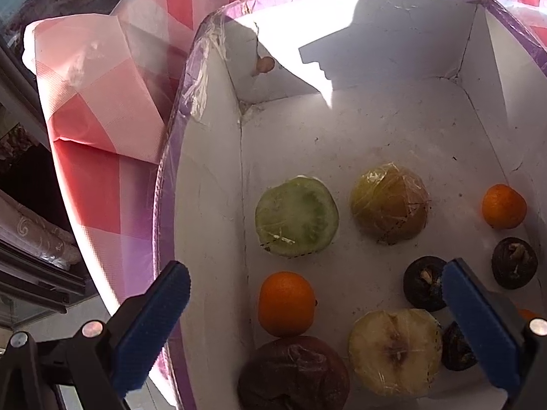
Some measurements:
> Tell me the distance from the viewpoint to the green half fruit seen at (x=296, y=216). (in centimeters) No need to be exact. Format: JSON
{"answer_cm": 21}
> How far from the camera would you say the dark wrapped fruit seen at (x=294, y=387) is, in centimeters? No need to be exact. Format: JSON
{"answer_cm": 14}
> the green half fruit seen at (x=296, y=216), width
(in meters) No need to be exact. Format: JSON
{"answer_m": 0.06}
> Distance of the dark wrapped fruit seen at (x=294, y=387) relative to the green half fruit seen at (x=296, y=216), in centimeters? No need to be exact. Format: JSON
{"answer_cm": 11}
